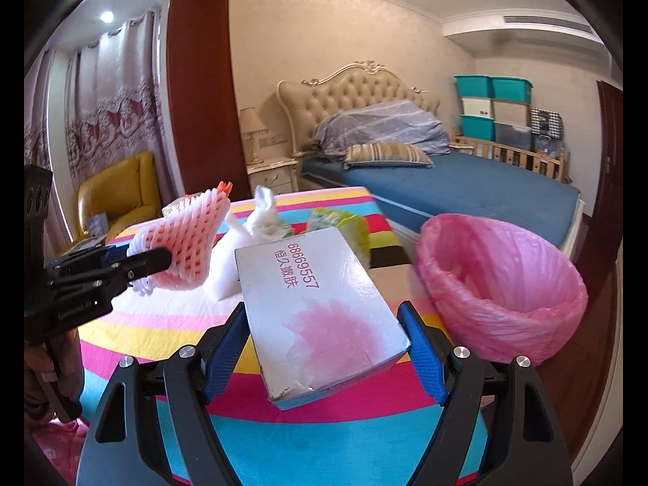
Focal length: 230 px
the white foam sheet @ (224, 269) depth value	23.1 cm
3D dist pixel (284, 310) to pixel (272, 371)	3.0 cm
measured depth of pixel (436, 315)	19.9 cm
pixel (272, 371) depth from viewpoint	8.2 cm
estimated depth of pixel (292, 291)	11.0 cm
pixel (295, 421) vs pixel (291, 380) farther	Pixel (295, 421)
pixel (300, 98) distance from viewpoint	173.4 cm
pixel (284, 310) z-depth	10.3 cm
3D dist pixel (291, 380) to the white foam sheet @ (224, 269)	18.1 cm
